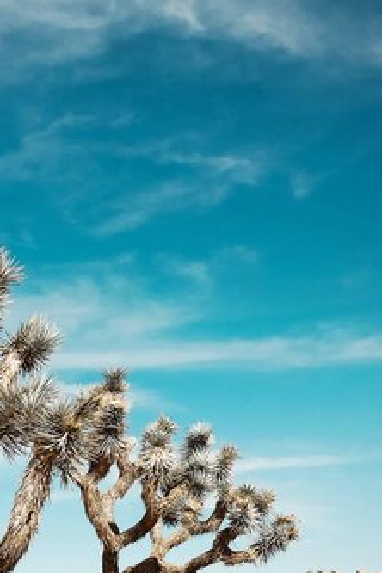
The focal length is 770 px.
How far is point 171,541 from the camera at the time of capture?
47.5 ft

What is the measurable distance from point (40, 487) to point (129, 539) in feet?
12.7

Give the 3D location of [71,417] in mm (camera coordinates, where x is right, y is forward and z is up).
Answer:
(-1764, 11112, -1935)

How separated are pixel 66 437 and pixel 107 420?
2290 mm

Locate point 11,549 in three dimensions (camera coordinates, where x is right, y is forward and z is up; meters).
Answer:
(-2.19, 8.98, -3.21)

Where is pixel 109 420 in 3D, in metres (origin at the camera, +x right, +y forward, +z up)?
(-1.43, 13.18, -2.35)

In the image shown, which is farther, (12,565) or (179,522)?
(179,522)

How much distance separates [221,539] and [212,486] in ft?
3.63

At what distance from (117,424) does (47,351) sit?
112 inches

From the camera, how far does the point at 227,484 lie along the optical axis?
15855 millimetres

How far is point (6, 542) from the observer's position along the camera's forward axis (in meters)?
9.03

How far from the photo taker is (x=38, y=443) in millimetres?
10657

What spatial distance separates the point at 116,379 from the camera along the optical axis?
1479cm

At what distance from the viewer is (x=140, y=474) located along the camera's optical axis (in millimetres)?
14159

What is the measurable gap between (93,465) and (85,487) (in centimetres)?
49

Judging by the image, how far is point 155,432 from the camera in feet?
50.2

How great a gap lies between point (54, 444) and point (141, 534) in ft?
12.7

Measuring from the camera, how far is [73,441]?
1104 centimetres

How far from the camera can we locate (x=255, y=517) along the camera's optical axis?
51.3ft
